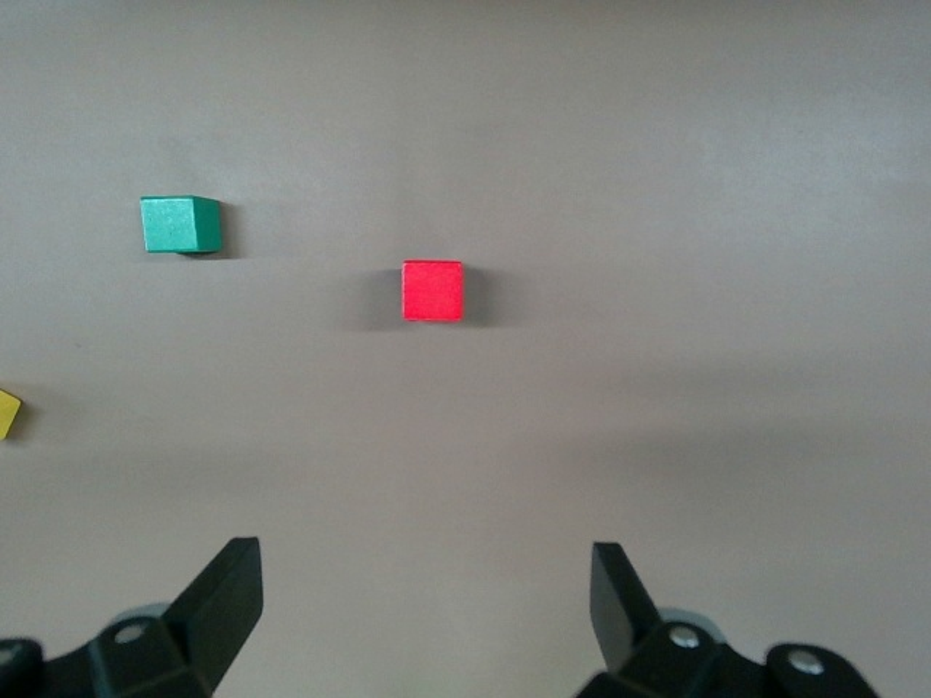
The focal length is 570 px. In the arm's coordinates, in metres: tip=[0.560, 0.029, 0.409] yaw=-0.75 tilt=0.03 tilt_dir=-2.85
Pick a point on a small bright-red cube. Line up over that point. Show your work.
Small bright-red cube: pixel (431, 282)
Where the gripper would land: (461, 351)
Offset right in the image ≈ -0.024 m
Offset up in the image ≈ 0.072 m
Image right, in the arm's axes = (cos(yaw), sin(yaw)) = (cos(-0.75), sin(-0.75)) = (0.732, -0.682)
Image up, in the arm's axes = (-sin(yaw), cos(yaw)) = (0.682, 0.732)
Move = offset right × image right + offset up × image up = -0.024 × (0.732, -0.682) + 0.072 × (0.682, 0.732) = (0.032, 0.069) m
Target = tip + move = (0.560, 0.029) + (0.032, 0.069) = (0.592, 0.098) m
Length of the move = √(0.032² + 0.069²) = 0.076 m
Lined up already (within 0.02 m)? 0.076 ≥ 0.02, so no
